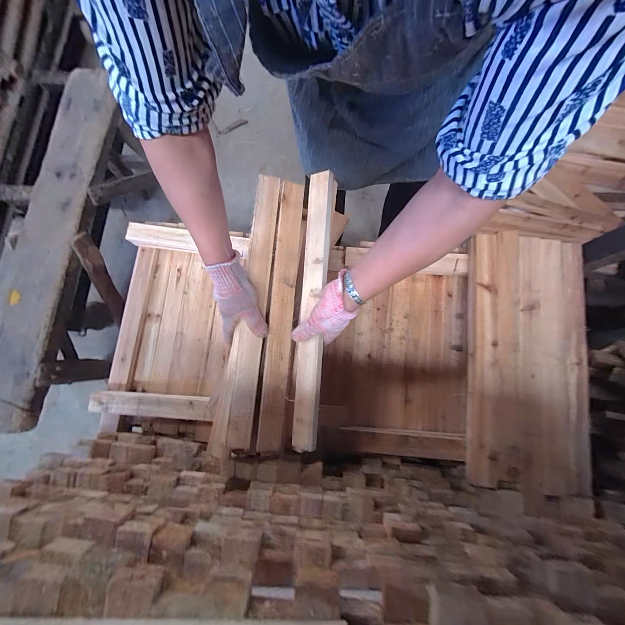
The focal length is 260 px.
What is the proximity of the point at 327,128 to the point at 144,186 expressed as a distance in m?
1.023

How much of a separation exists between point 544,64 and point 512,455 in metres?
0.608

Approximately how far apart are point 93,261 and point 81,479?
1.736ft

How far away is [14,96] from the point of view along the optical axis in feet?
3.320

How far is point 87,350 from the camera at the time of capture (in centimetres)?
97.1

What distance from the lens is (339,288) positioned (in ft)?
1.314

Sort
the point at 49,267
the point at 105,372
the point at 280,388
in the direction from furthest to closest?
1. the point at 105,372
2. the point at 49,267
3. the point at 280,388

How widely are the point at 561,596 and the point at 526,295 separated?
0.473 meters

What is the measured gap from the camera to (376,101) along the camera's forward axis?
1.470 feet

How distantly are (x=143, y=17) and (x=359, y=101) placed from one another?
1.146 feet

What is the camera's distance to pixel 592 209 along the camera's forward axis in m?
0.834

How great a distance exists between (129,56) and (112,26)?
0.020 m

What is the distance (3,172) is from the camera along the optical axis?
979 mm

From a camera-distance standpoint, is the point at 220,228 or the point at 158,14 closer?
the point at 158,14

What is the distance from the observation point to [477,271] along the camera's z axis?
568 mm

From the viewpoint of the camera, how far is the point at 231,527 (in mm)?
317

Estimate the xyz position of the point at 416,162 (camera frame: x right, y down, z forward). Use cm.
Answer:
(21.3, -30.7, 53.7)

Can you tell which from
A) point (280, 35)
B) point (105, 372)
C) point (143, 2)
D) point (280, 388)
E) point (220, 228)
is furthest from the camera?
point (105, 372)

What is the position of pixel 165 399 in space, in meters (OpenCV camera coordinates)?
(-0.312, 0.184, 0.559)

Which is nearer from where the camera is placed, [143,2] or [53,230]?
[143,2]

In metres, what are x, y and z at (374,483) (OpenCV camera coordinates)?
(0.123, 0.338, 0.520)

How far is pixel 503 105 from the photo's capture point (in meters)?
0.184

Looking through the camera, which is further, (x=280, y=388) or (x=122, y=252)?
(x=122, y=252)
